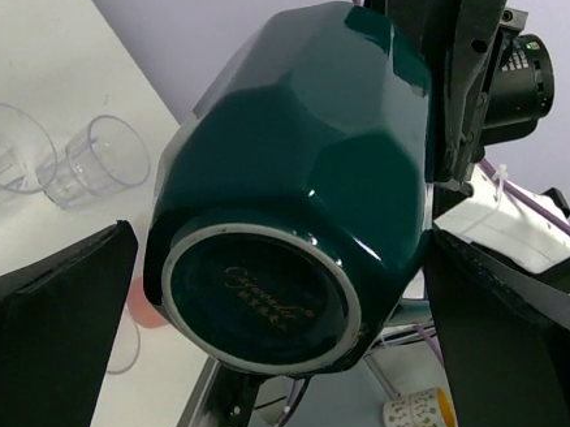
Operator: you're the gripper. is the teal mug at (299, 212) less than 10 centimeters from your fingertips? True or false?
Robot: true
